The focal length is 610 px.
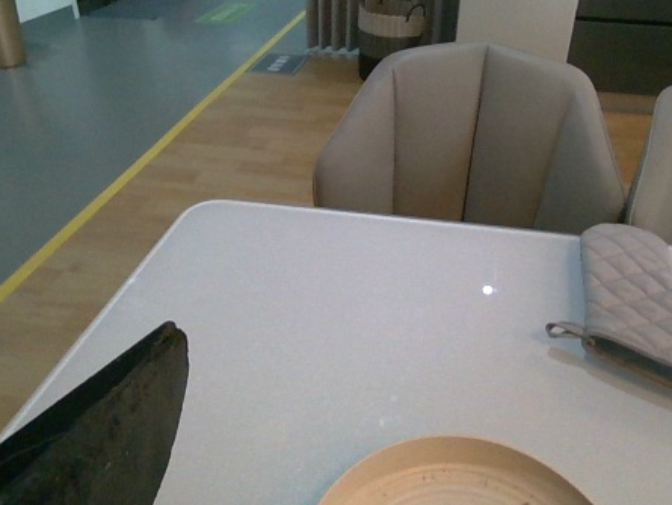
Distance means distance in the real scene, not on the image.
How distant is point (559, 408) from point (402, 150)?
48.9 centimetres

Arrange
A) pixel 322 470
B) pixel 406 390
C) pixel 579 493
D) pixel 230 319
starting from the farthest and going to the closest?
pixel 230 319, pixel 406 390, pixel 322 470, pixel 579 493

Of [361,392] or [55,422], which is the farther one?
[361,392]

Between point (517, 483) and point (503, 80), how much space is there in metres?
0.587

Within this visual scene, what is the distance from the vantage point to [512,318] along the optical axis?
0.653 metres

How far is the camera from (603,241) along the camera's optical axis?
71.9 centimetres

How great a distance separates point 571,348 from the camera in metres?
0.608

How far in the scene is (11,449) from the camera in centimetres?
7.3

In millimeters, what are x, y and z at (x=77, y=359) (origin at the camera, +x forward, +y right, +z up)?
(613, -253, -104)

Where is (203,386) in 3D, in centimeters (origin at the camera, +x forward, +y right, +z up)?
(58.2, -12.4, -12.5)

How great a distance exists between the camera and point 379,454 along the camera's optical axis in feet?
1.542

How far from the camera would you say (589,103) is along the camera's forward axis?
821 mm

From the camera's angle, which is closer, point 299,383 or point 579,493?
point 579,493

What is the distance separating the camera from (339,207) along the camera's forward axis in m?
0.923

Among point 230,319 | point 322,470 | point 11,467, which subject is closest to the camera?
point 11,467

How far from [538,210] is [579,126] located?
5.62 inches

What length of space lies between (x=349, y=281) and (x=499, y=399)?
0.234m

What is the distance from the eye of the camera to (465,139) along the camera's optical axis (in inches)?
35.32

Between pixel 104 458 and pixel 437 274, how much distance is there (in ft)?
2.205

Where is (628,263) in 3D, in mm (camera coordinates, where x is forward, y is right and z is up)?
(674, 338, -13)

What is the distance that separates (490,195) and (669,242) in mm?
268

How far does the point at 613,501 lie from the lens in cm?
46.2

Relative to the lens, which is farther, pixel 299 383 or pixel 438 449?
pixel 299 383
